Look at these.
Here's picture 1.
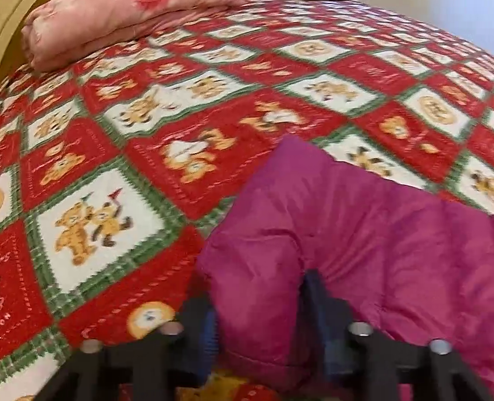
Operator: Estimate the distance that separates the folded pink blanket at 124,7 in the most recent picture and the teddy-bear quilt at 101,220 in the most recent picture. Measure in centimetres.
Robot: 52.8 centimetres
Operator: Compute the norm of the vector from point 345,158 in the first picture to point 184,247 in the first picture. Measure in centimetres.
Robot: 12.9 centimetres
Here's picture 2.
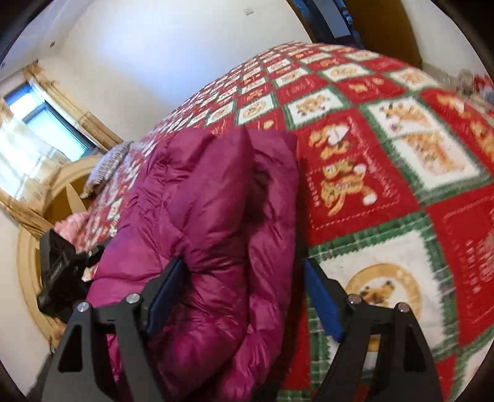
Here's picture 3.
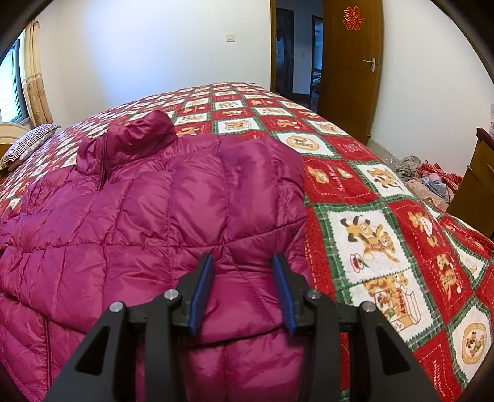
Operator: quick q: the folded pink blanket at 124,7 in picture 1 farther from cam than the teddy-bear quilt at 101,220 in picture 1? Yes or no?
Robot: yes
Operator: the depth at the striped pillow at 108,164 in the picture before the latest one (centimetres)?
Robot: 127.8 centimetres
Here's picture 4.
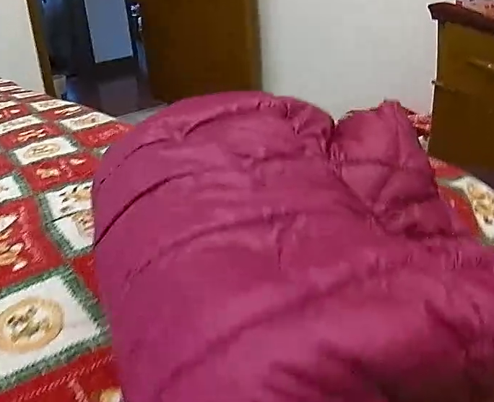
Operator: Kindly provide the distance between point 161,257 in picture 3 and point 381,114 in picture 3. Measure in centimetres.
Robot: 218.5 centimetres
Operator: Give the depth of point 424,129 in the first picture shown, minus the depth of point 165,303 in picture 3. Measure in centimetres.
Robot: 15.3 centimetres
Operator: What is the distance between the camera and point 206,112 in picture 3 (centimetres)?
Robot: 43.5 centimetres
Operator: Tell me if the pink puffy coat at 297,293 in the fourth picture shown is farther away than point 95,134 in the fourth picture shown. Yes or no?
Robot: no
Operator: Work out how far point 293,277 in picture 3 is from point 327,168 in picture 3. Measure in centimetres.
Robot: 17.9 centimetres
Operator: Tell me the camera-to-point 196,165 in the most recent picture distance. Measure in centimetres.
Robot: 27.6 centimetres
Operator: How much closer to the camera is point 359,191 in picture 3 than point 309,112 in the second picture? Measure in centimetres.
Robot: 3.9 centimetres
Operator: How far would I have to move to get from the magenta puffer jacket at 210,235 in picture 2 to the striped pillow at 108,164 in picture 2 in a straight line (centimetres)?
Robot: 166.3 centimetres
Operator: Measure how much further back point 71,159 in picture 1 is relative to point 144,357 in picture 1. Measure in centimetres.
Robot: 13.1 centimetres
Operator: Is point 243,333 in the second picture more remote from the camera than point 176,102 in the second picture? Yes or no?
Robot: no
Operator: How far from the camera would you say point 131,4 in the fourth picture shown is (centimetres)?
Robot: 407.7 centimetres
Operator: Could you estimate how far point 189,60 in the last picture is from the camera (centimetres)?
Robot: 264.6 centimetres
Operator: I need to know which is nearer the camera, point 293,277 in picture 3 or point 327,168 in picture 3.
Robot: point 293,277 in picture 3
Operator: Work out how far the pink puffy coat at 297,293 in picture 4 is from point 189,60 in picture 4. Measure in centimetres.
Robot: 265.6 centimetres
